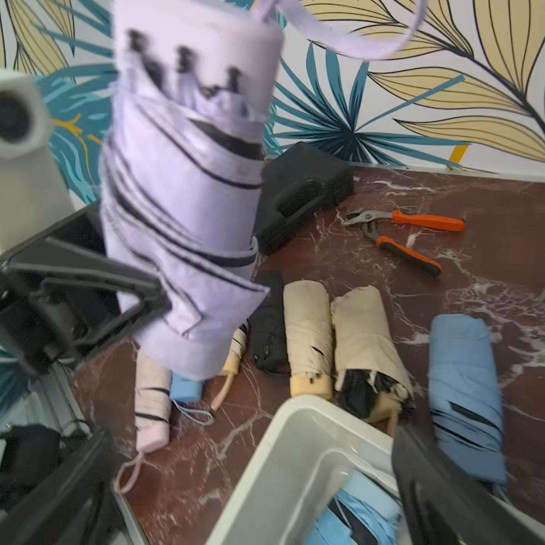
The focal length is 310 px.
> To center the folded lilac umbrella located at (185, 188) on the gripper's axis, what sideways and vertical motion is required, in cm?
left 2.4cm and up 6.5cm
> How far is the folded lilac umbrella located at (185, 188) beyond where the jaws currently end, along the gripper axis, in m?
0.040m
